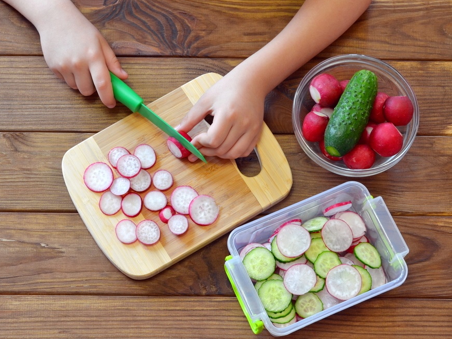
Measure longest side of the clear plastic container at (x=305, y=212). A rough figure will do. Say it as you would aloud. Answer: nineteen centimetres
Measure longest side of the whole cucumber at (x=351, y=114). A rough figure will do. Say it as you would aloud. Answer: ten centimetres
How broad is the green knife grip at (x=125, y=94)? A rough figure will do. Say it as you would aloud. Answer: two centimetres
